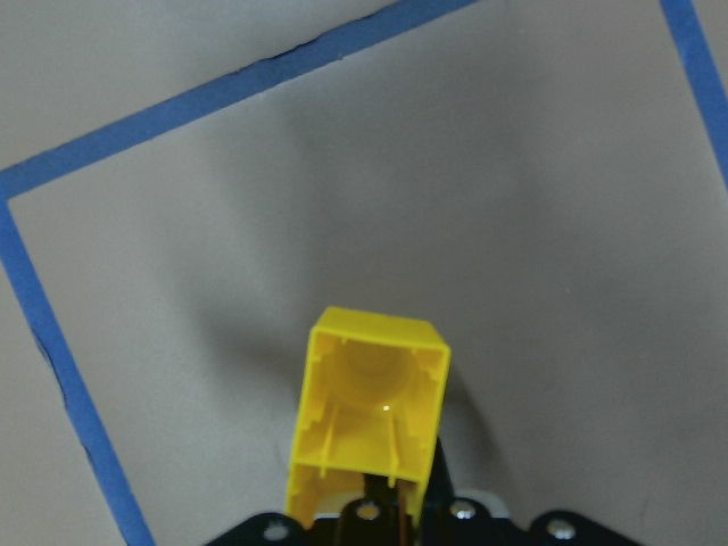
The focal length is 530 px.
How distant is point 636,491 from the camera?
0.184m

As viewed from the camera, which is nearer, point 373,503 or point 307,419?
point 373,503

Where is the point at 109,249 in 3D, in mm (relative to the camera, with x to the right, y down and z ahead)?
(-89, -9, 182)

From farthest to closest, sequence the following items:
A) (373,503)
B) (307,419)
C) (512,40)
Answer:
(512,40)
(307,419)
(373,503)

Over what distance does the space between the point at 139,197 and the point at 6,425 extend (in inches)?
3.87

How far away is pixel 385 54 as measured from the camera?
0.176 metres

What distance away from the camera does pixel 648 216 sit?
0.584 ft

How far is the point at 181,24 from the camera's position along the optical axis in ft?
0.579

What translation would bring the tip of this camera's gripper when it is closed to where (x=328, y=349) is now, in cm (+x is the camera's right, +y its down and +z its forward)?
(-2.3, -3.6, -1.0)

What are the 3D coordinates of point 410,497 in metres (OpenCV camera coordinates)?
(0.011, 0.056, 0.133)

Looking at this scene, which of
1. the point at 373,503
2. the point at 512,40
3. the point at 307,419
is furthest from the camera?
the point at 512,40

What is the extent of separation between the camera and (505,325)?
0.595 feet

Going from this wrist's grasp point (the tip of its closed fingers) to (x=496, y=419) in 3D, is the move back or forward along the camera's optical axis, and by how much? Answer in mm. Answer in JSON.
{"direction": "forward", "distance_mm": 24}

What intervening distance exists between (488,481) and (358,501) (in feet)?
0.280

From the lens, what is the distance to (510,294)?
18.1 centimetres

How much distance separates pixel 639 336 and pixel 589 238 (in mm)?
38

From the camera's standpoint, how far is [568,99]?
17.6 centimetres

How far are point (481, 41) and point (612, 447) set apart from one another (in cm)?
14.6

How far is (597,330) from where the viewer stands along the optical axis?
181 mm

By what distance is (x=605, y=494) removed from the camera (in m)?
0.185

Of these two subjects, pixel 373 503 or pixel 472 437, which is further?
pixel 472 437

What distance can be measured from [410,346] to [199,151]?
100 millimetres

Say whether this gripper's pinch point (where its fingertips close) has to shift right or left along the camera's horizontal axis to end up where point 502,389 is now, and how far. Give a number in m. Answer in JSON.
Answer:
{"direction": "right", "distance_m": 0.034}

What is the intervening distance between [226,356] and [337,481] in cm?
6.3

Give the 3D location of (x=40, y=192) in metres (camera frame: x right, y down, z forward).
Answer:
(-0.112, -0.028, 0.181)

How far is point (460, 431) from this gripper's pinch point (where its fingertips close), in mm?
32

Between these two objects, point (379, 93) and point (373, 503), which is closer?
point (373, 503)
